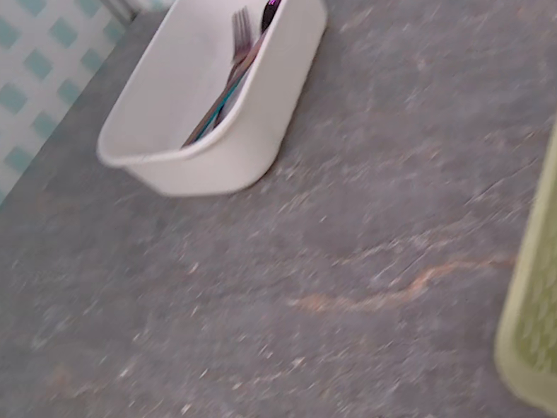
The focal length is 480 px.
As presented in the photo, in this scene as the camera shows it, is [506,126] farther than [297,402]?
Yes

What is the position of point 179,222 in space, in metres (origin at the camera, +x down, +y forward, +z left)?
(0.014, 0.457, 0.083)

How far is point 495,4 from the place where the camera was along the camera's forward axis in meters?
0.382

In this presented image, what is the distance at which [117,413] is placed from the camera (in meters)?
0.372

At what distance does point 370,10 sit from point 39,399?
435 mm

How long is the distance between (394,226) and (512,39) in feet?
0.558

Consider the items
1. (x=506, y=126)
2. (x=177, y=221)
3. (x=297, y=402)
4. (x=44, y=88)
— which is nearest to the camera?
(x=297, y=402)

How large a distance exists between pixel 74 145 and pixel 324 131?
1.242 feet

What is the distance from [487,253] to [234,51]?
38.7 cm

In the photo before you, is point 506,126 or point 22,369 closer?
point 506,126

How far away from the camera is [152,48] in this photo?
1.697ft

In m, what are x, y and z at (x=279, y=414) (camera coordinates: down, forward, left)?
(0.120, 0.291, -0.002)

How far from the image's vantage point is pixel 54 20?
811 millimetres

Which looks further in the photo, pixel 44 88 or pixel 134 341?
pixel 44 88

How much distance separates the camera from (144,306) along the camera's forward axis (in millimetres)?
421

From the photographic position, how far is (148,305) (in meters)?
0.419

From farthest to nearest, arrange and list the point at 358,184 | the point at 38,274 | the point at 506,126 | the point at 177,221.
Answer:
the point at 38,274
the point at 177,221
the point at 358,184
the point at 506,126

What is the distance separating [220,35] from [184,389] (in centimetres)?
37.1

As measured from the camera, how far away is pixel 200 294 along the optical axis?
1.285ft

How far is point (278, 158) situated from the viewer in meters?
0.429

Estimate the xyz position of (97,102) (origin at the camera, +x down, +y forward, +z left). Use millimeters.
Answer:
(-123, 704, 221)

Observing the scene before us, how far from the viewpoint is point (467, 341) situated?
245 mm

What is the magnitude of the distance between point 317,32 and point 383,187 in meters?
0.197
